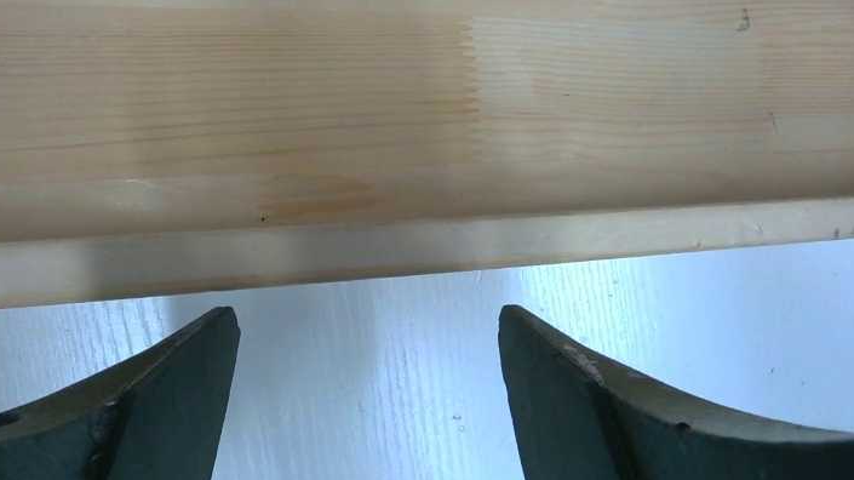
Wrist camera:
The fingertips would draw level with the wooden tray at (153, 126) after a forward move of 2.7 inches.
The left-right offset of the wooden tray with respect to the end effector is 2.9 inches to the left.
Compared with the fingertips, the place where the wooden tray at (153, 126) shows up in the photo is higher.
